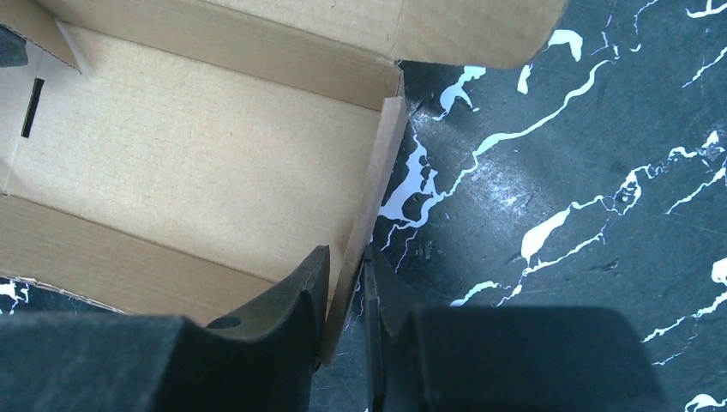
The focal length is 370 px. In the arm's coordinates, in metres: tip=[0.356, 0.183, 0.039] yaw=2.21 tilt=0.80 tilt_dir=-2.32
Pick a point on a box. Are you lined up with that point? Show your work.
Box: pixel (201, 162)
Where the gripper would land, going straight down: (353, 244)
Error right in the image ≈ -0.073 m
Error up in the image ≈ 0.037 m
Image right, in the arm's axes = (cos(yaw), sin(yaw)) = (cos(2.21), sin(2.21)) = (-0.597, 0.803)
Image up, in the arm's axes = (-sin(yaw), cos(yaw)) = (-0.803, -0.597)
Move = error right × image right + error up × image up = -0.073 × (-0.597, 0.803) + 0.037 × (-0.803, -0.597) = (0.014, -0.081) m
New position = tip + move = (0.356, 0.183) + (0.014, -0.081) = (0.370, 0.102) m
Length of the move = √(0.014² + (-0.081)²) = 0.082 m
Lined up (within 0.02 m)? 0.082 ≥ 0.02, so no
